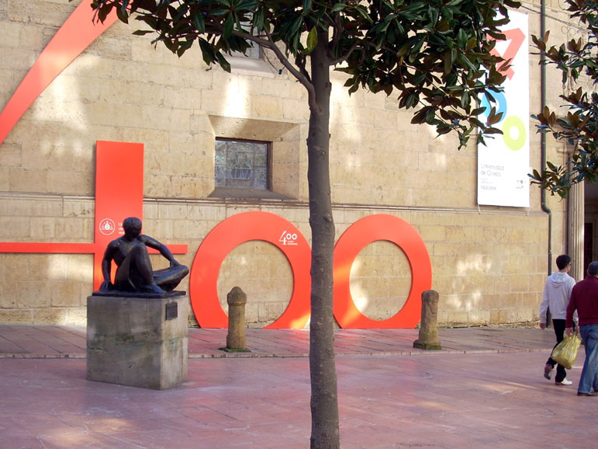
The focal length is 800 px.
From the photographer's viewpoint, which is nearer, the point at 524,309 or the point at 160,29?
the point at 160,29

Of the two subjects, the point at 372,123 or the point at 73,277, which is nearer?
the point at 73,277

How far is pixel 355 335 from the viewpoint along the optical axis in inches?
625

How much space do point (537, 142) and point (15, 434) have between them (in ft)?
55.6

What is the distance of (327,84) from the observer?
6.17 meters

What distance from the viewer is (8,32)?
541 inches

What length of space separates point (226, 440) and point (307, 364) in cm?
491

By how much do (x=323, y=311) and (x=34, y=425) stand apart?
2.91 metres

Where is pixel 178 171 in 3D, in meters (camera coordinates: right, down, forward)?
(-2.33, -1.02, 15.30)

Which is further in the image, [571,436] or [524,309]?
[524,309]

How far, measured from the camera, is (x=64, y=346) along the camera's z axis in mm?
11548

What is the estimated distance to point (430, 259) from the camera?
1843cm

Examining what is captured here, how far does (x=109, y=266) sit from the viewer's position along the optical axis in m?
9.36

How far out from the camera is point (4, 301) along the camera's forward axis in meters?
13.6

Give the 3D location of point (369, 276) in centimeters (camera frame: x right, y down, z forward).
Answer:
(155, 115, 1751)

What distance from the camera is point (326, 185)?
5.97 m

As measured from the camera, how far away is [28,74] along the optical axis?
45.1ft

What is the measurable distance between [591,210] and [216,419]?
2295cm

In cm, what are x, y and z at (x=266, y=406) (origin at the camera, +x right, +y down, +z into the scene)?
(-34, 191, 836)

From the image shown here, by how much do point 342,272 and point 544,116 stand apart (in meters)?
8.62

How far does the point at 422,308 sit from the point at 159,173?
217 inches

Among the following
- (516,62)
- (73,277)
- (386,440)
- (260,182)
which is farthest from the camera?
(516,62)

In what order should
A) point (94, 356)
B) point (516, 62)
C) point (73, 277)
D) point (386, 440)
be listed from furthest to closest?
point (516, 62) → point (73, 277) → point (94, 356) → point (386, 440)
